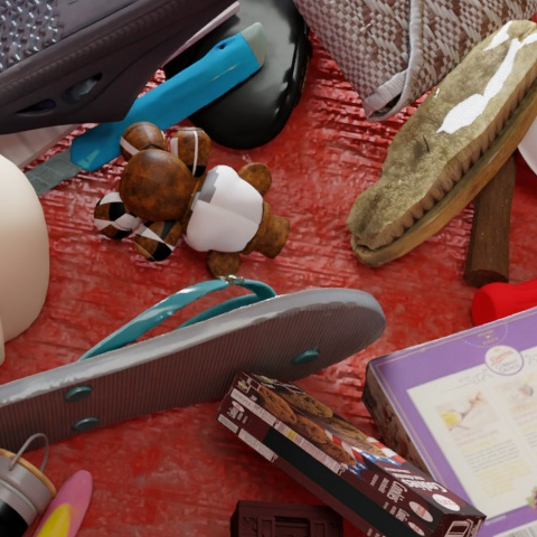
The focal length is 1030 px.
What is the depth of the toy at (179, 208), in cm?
64.0
